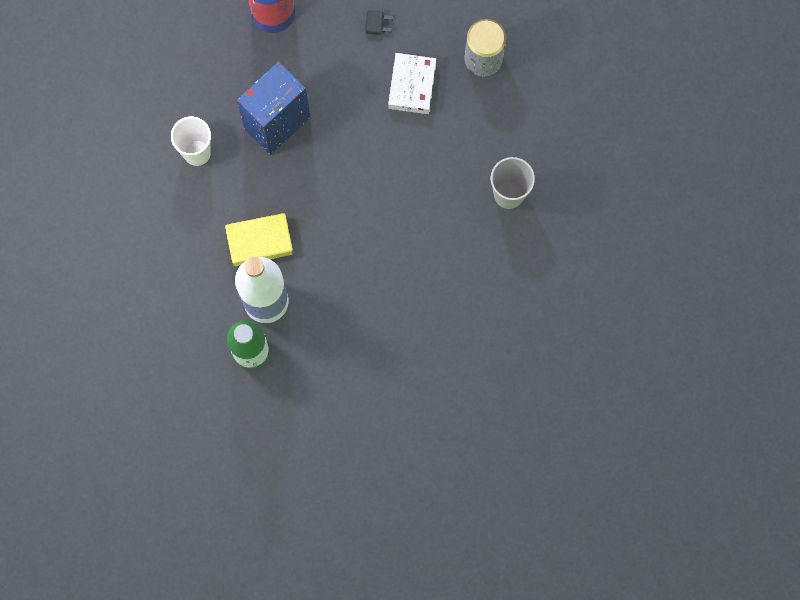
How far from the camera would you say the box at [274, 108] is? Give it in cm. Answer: 334
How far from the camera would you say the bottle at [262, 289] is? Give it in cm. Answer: 325
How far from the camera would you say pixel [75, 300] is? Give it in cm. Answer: 347
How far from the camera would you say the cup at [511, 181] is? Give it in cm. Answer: 350
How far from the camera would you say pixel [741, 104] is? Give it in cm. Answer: 353
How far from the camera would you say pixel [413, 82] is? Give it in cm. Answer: 351
